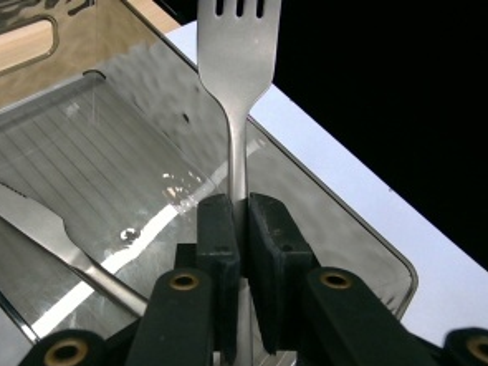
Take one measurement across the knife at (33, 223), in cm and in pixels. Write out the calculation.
Real size ≈ 2.0 cm
Edge pixels: (26, 234), (46, 207)
Apparent size = sqrt((46 - 26)^2 + (234 - 207)^2) = 34 px
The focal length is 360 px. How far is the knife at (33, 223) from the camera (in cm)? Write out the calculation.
Depth = focal length * real size / apparent size = 360 * 2.0 / 34 = 21.2 cm
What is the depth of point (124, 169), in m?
0.26
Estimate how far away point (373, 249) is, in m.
0.20
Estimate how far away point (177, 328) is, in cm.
5.7
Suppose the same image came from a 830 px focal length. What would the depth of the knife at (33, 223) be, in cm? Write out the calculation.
Depth = focal length * real size / apparent size = 830 * 2.0 / 34 = 48.8 cm
